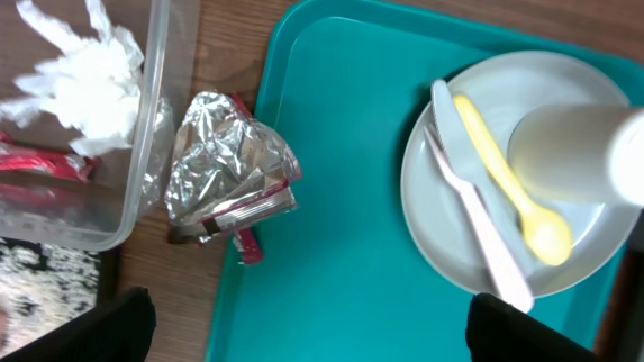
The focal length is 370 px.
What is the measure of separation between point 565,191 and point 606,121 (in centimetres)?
5.4

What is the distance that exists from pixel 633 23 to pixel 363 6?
0.695 feet

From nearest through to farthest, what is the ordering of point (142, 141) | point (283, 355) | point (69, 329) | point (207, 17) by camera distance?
1. point (69, 329)
2. point (142, 141)
3. point (207, 17)
4. point (283, 355)

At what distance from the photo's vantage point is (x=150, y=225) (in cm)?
29.2

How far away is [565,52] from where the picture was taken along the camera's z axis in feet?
0.891

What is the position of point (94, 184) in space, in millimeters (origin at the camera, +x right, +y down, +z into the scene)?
(-180, 3, 283)

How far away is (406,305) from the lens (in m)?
0.306

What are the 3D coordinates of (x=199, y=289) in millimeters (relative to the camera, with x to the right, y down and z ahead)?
(-102, 90, 301)

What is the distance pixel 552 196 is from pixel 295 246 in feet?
0.650

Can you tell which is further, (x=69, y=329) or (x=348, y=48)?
(x=348, y=48)

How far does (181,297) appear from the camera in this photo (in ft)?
0.990

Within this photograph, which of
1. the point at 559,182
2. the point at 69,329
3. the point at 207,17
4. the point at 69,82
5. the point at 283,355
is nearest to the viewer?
the point at 69,329

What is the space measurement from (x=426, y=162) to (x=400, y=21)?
10.7 cm

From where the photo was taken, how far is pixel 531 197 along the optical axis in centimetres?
28.9

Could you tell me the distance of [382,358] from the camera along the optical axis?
312mm

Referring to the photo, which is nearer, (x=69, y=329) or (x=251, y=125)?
(x=69, y=329)

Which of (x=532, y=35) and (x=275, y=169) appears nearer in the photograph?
(x=275, y=169)

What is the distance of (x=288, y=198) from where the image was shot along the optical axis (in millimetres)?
235

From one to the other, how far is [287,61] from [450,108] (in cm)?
12.4

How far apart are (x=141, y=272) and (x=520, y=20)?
1.190ft

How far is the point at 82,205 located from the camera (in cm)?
27.5

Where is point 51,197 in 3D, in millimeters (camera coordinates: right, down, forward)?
(-207, 13, 271)

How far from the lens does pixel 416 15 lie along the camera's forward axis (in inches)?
10.36
